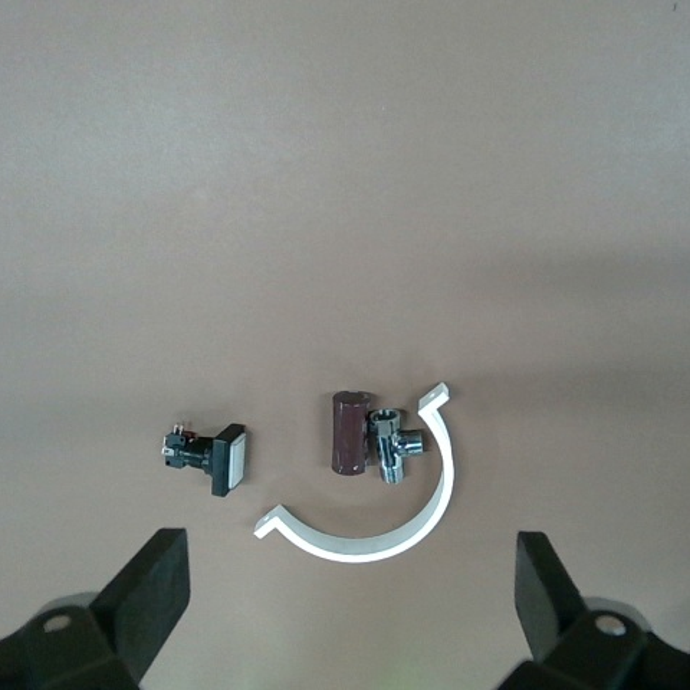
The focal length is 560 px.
[INFO] lateral correction for the small metal fitting at [397, 444]: Right.
[INFO] the small metal fitting at [397, 444] along-axis offset from the gripper tips: 27 centimetres.
[INFO] the dark cylinder at [351, 403] distance along gripper axis: 26 centimetres.
